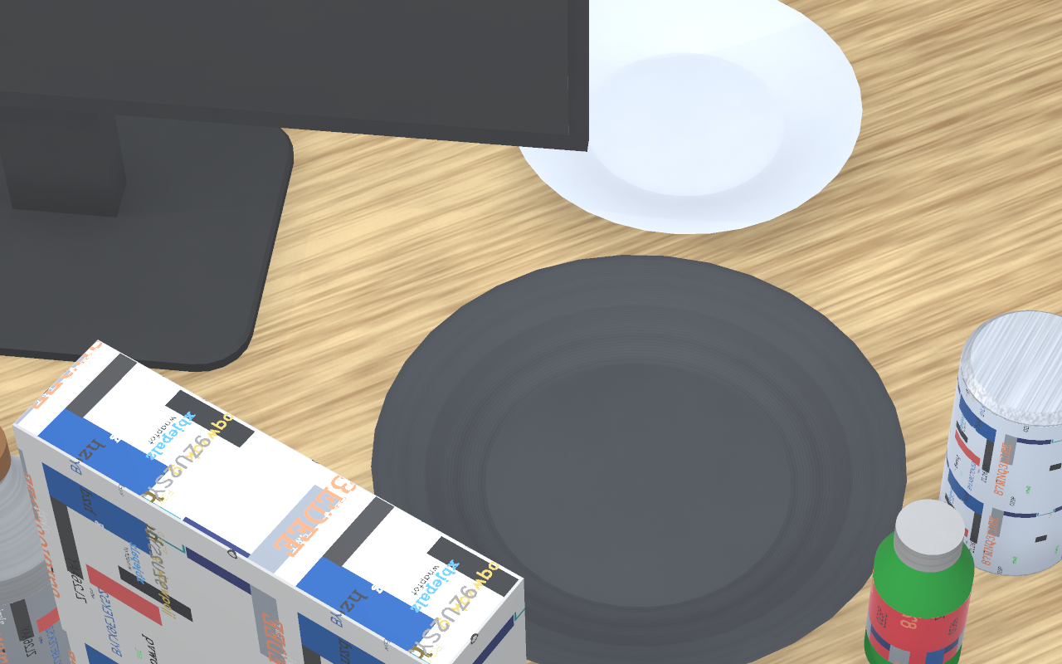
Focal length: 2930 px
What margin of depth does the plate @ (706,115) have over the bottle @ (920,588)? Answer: 0.28 m
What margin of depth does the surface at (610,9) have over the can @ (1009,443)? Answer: 0.30 m
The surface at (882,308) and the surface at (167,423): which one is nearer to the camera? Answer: The surface at (167,423)
